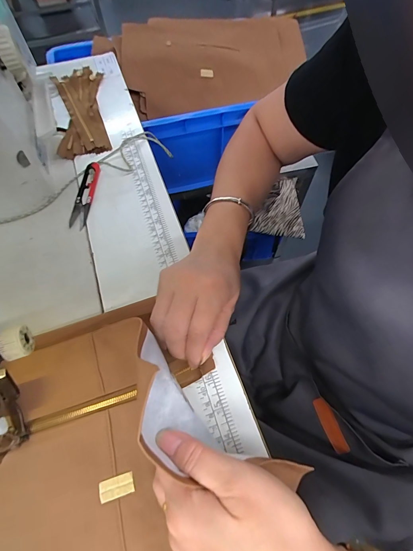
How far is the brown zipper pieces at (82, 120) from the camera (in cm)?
46.6
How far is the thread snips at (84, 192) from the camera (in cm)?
38.5
